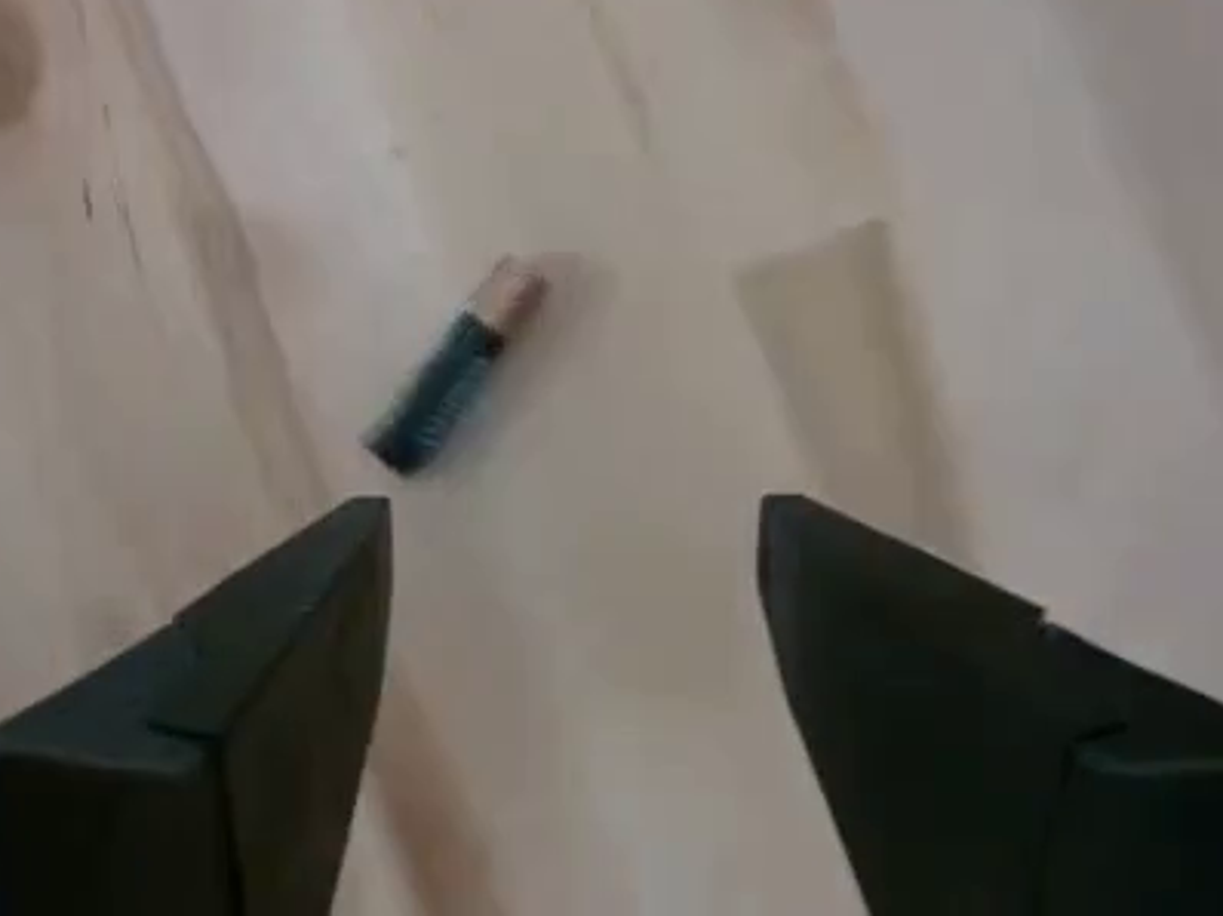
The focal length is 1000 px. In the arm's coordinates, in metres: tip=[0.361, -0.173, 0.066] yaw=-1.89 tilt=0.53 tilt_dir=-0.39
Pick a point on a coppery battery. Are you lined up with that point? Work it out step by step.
Coppery battery: at (434, 404)
Spot straight below the gripper: (540, 547)
Gap right in the image: about -0.019 m
Gap up in the image: about 0.026 m
Image right, in the arm's axes = (cos(yaw), sin(yaw)) = (cos(-1.89), sin(-1.89)) = (-0.314, -0.949)
Image up, in the arm's axes = (-sin(yaw), cos(yaw)) = (0.949, -0.314)
Move = gap right * image right + gap up * image up = -0.019 * (-0.314, -0.949) + 0.026 * (0.949, -0.314) = (0.031, 0.010) m
Goal = tip + move = (0.361, -0.173) + (0.031, 0.010) = (0.392, -0.163) m
Length of the move = sqrt(0.031^2 + 0.010^2) = 0.033 m
Lined up (within 0.02 m)? 0.033 >= 0.02, so no
